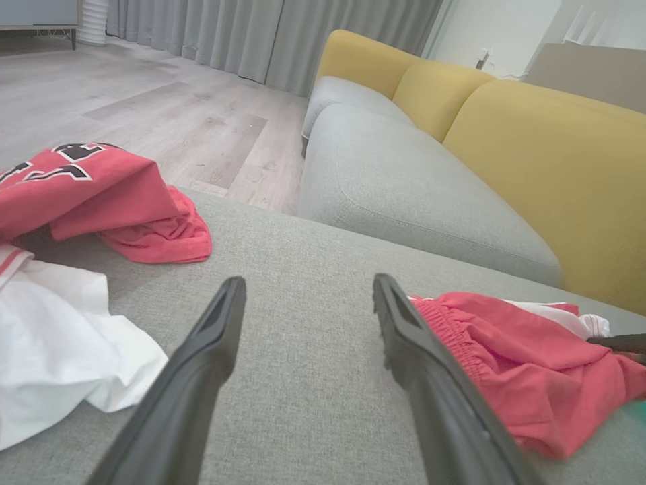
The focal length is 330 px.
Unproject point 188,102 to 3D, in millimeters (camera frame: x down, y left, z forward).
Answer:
(-876, 837, 2037)

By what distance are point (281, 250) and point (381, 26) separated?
364.8 cm

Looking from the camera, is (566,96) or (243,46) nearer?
(566,96)

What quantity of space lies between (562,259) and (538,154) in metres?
0.361

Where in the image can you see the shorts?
(515,357)

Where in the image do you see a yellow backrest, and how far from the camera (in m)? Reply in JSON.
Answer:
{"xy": [583, 188], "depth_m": 0.807}

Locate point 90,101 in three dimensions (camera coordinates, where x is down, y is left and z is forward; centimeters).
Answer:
(-68.3, 112.0, 153.1)

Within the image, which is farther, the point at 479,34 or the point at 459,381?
the point at 479,34

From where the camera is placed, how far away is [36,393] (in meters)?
0.141

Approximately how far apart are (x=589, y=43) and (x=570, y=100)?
35.41 inches

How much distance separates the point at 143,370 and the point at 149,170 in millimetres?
148

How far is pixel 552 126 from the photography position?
3.199ft

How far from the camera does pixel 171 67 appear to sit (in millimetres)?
2733

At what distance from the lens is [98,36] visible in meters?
2.531

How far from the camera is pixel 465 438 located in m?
0.057

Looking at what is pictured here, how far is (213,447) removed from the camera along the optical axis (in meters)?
0.167

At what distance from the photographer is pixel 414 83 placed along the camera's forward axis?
2251mm

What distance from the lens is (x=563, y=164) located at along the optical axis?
0.892 metres

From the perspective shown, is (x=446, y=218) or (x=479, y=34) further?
(x=479, y=34)
